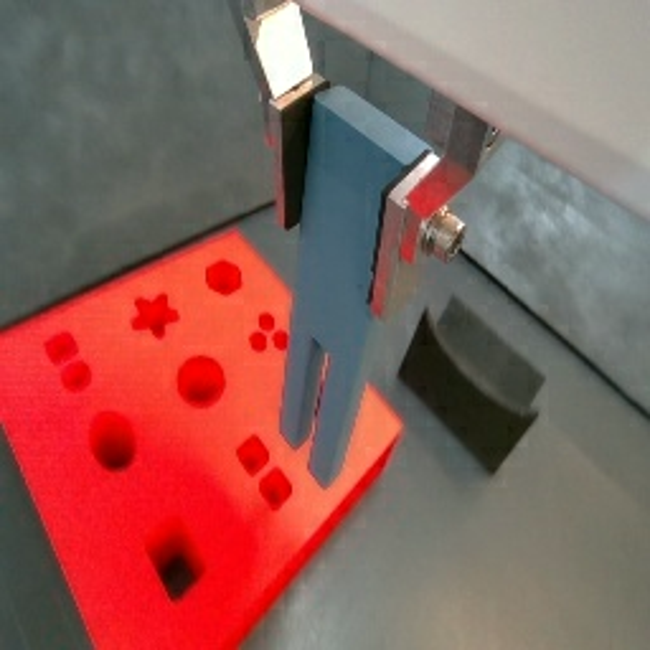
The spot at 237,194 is 20 mm above the table.
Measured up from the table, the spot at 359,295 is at 208 mm.
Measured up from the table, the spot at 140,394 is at 48 mm.
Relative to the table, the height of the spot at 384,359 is 0 mm.
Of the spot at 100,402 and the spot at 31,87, the spot at 31,87 is higher.
